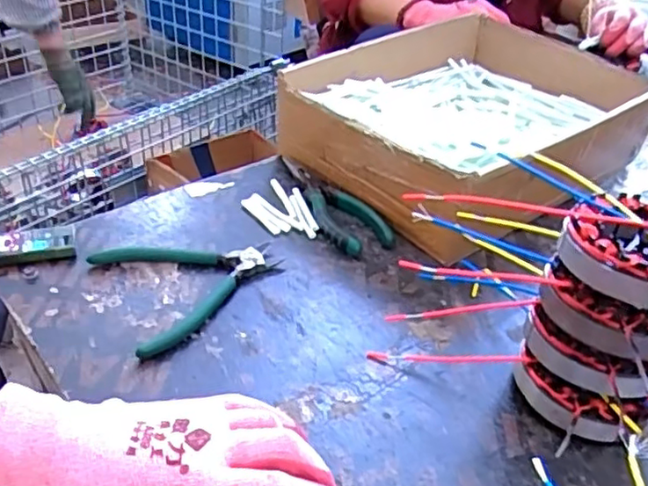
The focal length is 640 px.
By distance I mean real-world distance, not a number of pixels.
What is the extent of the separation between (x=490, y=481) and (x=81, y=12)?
1.576 metres

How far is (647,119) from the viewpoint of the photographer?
2.176 feet

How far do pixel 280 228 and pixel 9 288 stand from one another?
22.6cm

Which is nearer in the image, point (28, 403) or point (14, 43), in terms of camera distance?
point (28, 403)

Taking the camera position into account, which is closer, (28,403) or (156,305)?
(28,403)

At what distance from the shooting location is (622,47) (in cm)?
88.1

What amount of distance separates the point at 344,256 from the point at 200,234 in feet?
0.415

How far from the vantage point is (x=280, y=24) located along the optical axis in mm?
1409

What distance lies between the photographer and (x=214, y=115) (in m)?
1.317

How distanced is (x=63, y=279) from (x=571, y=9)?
3.208 ft

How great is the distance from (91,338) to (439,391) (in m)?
0.244

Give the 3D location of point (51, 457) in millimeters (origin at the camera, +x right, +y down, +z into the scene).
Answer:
(-125, 99, 283)

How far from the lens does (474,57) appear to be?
30.58 inches

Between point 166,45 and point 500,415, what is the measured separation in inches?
59.76

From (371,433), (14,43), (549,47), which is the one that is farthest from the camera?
(14,43)

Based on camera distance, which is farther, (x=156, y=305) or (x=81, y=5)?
(x=81, y=5)

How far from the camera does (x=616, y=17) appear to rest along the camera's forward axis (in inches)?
35.51

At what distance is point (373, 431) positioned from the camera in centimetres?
40.2

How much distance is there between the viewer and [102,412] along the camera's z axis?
0.315 meters

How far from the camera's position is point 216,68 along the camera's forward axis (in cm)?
154.6

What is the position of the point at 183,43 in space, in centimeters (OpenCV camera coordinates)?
(-35.5, -50.3, 159.2)

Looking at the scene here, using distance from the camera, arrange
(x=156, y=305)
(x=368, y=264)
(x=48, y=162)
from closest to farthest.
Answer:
(x=156, y=305) → (x=368, y=264) → (x=48, y=162)

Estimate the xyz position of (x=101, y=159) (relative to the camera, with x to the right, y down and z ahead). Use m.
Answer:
(-0.400, -0.150, 1.123)
